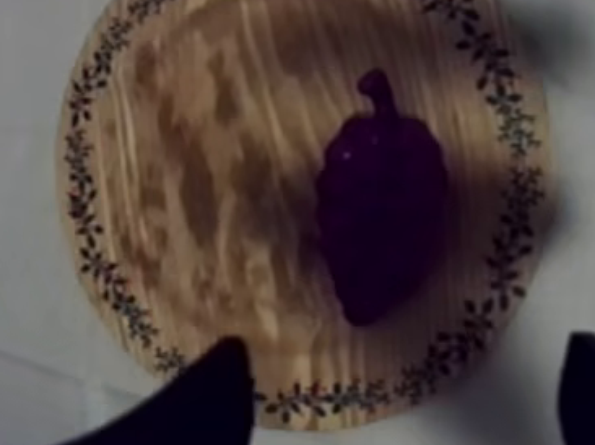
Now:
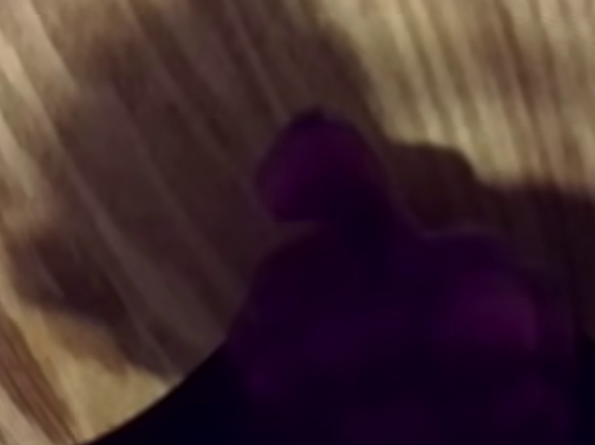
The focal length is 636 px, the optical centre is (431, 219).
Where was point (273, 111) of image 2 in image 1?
[353, 93]
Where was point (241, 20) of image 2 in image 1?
[349, 60]
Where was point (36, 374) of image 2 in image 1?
[209, 202]
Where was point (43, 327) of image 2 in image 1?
[225, 176]
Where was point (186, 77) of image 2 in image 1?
[325, 77]
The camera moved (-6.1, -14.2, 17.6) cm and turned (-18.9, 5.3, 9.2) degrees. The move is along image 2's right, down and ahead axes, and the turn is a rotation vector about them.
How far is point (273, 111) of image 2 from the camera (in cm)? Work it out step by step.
In image 1: (353, 93)
Lens distortion: small
Without the rotation = (353, 93) rotated by (18.9, -5.3, -9.2) degrees = (237, -131)
Shift in y = -131 - 111 = -242 px
Pixels from centre = -131 - 219 = -350 px
Depth = (focal length * move down - pixels from centre * move ahead) / shift = (636 * (-14.2) - (-350) * 17.6) / (-242) = (-9031.2 - (-6160)) / (-242) = -2871.2 / (-242) = 11.9 cm
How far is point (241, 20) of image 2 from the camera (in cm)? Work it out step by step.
In image 1: (349, 60)
Lens distortion: too large to triangulate
Depth by eye ~ 10.9 cm
